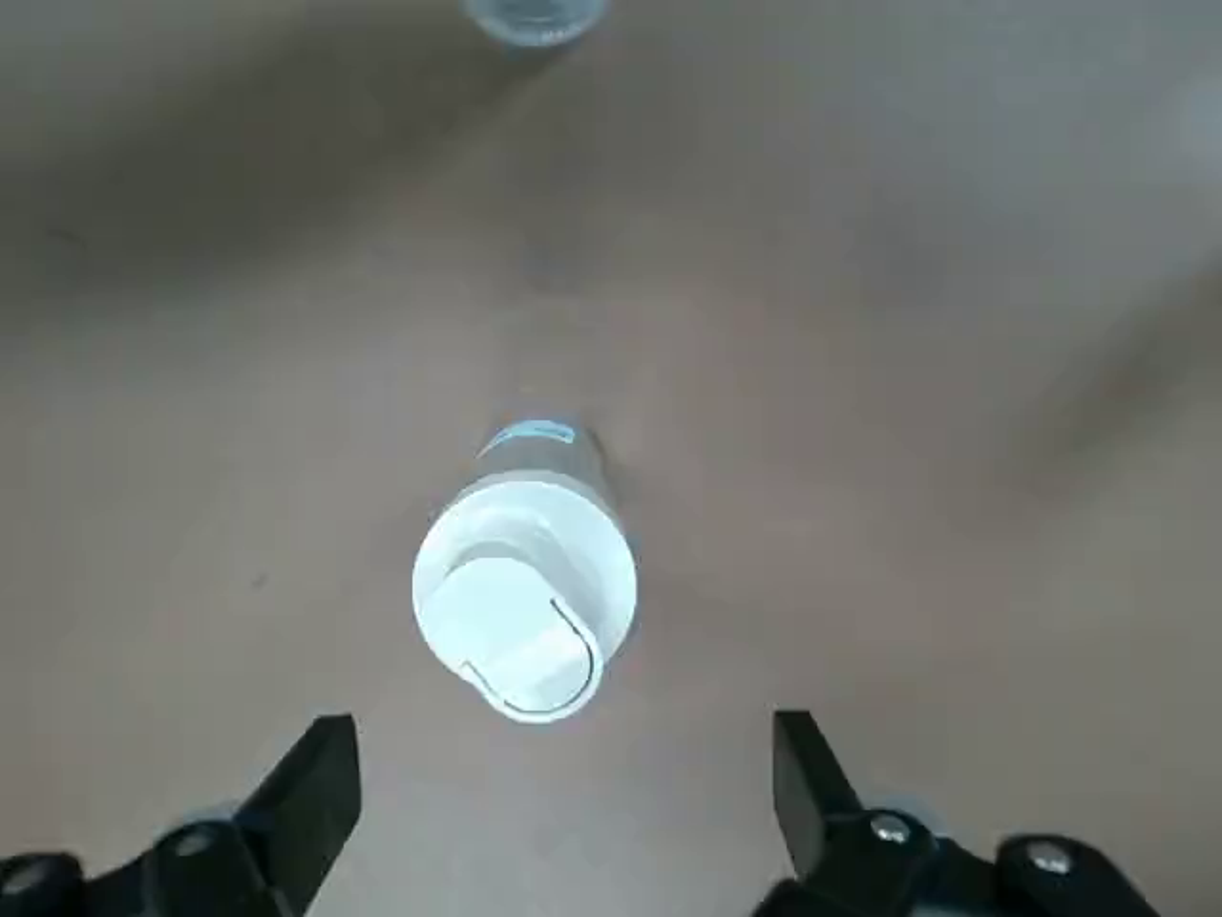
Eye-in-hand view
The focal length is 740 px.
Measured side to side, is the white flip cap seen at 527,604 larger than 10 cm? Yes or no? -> No
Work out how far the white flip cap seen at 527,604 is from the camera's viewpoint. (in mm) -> Around 165 mm
